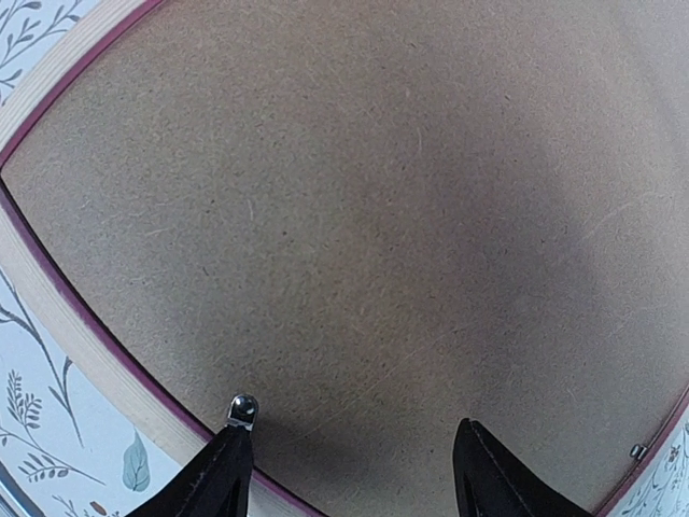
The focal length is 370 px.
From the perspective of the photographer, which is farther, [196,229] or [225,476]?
[196,229]

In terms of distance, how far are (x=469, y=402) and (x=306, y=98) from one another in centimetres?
11.4

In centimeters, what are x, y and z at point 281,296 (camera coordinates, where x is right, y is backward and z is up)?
(-1.9, -10.5, -1.2)

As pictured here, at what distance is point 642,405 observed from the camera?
0.445 ft

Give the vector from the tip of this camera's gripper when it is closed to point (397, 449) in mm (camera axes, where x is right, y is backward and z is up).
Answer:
(16, -20, -14)

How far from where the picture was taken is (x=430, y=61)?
0.11 meters

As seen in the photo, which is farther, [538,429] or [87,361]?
[538,429]

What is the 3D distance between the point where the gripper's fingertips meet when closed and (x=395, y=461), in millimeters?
32

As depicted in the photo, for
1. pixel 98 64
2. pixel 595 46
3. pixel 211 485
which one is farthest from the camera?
pixel 595 46

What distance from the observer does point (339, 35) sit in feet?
0.34

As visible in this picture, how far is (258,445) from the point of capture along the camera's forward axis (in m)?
0.10

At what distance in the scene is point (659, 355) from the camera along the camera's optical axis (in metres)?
0.14

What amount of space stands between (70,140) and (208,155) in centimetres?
5.0

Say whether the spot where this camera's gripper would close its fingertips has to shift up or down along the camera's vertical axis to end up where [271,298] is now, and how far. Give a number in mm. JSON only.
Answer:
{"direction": "up", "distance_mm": 40}

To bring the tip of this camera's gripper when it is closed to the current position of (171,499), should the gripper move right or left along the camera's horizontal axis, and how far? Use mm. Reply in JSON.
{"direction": "left", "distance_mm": 36}

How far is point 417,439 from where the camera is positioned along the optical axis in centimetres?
11.4

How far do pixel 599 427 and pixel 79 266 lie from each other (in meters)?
0.22

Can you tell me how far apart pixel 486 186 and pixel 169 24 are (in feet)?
0.39

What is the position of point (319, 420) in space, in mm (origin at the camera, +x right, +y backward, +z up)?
(-9, -108, -52)

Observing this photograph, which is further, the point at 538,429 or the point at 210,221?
the point at 538,429

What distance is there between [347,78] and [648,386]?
199 millimetres

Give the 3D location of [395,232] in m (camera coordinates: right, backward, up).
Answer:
(0.015, -0.109, 0.007)

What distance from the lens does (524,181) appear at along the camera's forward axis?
0.12 metres

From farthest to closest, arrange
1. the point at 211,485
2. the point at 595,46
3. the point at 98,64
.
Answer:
the point at 595,46 > the point at 98,64 > the point at 211,485

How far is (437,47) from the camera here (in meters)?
0.11

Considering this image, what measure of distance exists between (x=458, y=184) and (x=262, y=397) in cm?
9.1

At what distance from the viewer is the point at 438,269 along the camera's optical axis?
112mm
